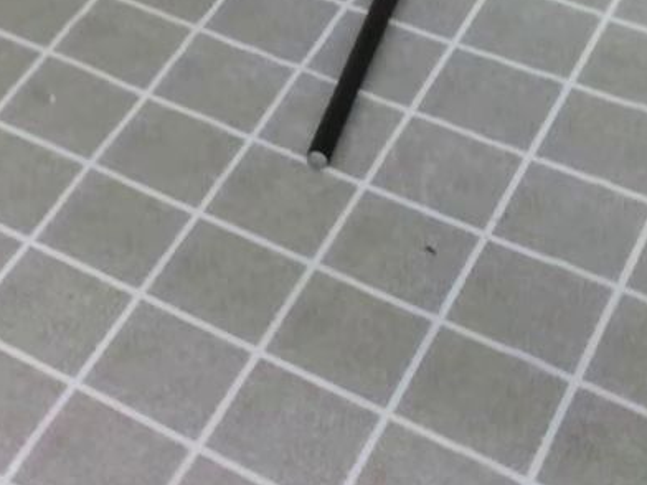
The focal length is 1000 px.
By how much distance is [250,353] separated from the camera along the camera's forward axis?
0.304 meters

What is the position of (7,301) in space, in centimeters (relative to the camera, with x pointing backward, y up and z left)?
(-31.9, -1.9, 10.2)

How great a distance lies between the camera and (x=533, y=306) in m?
0.313

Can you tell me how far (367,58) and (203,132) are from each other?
2.59 inches

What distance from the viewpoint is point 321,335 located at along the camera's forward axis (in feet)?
1.010

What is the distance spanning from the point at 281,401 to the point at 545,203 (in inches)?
4.36

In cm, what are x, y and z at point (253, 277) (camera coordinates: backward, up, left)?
(-32.0, -1.1, 2.2)

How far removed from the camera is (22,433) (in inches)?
11.54

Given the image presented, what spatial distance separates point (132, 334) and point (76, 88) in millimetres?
109

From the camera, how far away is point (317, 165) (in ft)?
1.134

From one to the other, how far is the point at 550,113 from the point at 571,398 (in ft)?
0.357

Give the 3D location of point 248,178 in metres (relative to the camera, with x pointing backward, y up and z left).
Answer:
(-0.345, 0.022, 0.026)

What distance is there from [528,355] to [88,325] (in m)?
0.136

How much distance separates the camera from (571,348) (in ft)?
0.999

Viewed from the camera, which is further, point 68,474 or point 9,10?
point 9,10

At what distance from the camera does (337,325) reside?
31.0cm

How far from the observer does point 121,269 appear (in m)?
0.323

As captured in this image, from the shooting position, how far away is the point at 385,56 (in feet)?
1.228

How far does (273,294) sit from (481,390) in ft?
0.232
